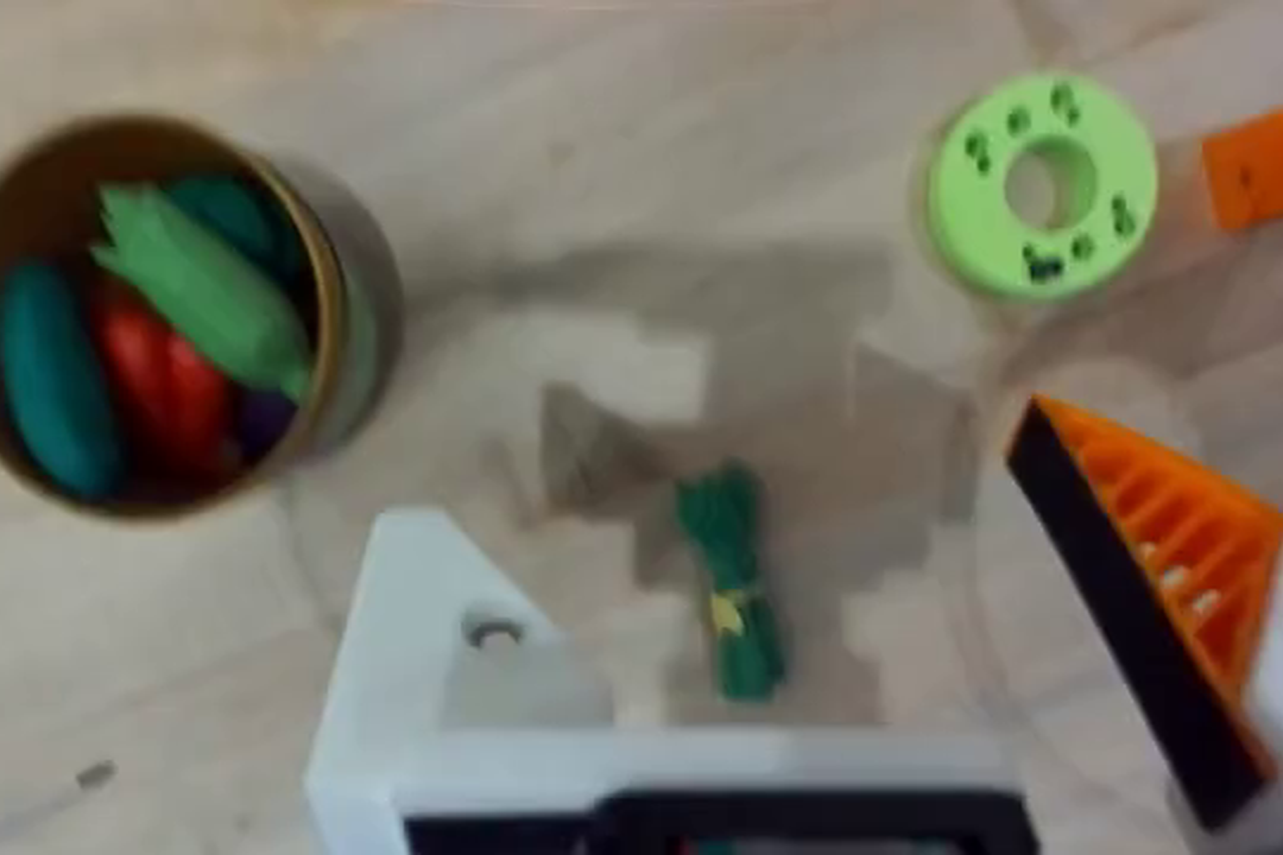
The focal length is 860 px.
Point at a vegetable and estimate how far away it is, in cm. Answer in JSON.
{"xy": [737, 583], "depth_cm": 37.9}
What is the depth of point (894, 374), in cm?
39.3
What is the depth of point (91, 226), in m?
0.35
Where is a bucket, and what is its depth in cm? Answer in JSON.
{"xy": [157, 305], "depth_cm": 31.9}
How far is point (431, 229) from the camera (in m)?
0.41
